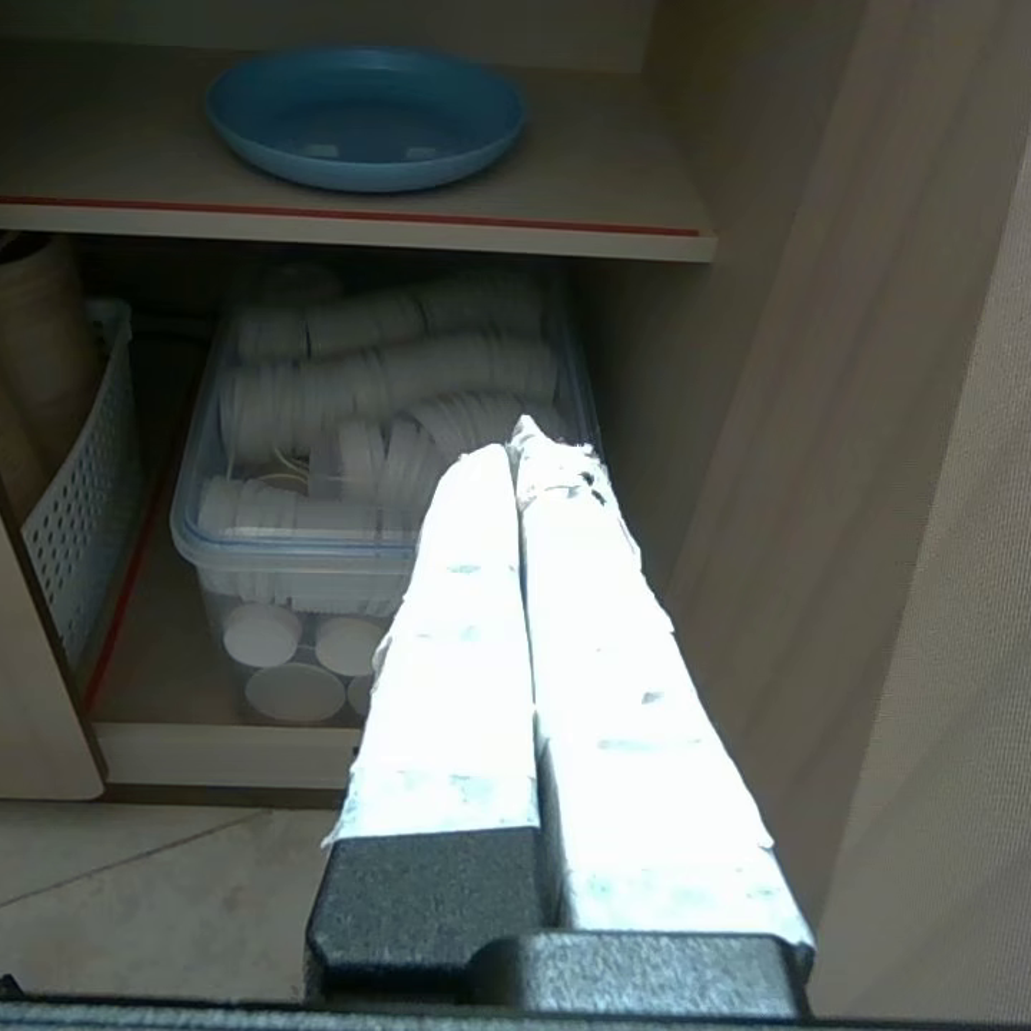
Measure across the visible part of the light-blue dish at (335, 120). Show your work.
Actual span ≈ 19.3 cm
Opposite edges: (212, 120), (523, 120)
Span in pixels = 523 - 212 = 311 px
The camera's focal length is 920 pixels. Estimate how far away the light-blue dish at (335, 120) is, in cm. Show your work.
Distance = focal length × actual span / span in pixels = 920 × 19.3 / 311 = 57.1 cm
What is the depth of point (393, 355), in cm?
77.2
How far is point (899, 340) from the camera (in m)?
0.338
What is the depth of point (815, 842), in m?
0.417
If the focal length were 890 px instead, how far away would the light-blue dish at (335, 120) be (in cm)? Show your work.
Distance = focal length × actual span / span in pixels = 890 × 19.3 / 311 = 55.2 cm
